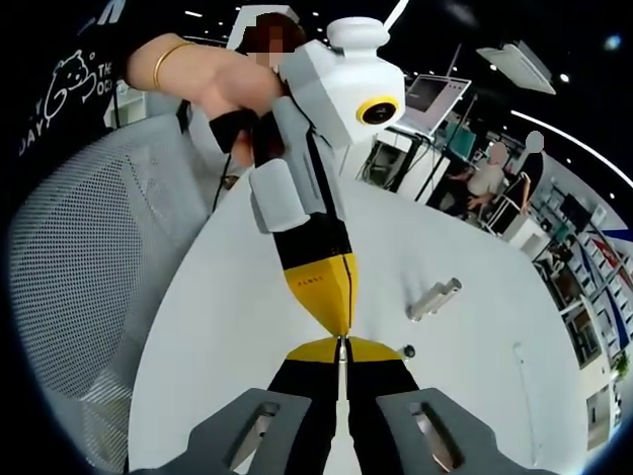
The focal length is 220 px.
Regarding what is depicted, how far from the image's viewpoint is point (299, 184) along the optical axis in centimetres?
9.1

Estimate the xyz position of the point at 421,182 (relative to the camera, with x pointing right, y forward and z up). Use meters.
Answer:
(1.059, 1.949, 0.565)

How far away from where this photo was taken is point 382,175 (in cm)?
250.5

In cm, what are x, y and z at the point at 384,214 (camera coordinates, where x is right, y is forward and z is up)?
(14.7, 44.9, 5.1)

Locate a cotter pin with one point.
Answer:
[340, 350]

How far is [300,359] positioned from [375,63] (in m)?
0.15

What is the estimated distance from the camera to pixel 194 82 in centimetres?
11.2

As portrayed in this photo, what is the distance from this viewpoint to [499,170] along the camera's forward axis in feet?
5.30

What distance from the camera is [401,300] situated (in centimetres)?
27.9

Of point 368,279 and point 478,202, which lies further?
point 478,202

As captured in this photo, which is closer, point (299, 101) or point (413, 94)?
point (299, 101)

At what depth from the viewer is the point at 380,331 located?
23.3 centimetres

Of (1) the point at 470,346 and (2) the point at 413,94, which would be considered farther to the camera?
(2) the point at 413,94

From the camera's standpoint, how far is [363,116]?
11.7 centimetres

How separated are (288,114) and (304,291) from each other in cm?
8.8

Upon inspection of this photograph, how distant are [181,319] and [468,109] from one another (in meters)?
2.09

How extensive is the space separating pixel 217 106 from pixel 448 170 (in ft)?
8.85

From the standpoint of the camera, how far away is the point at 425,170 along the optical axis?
1.85 m
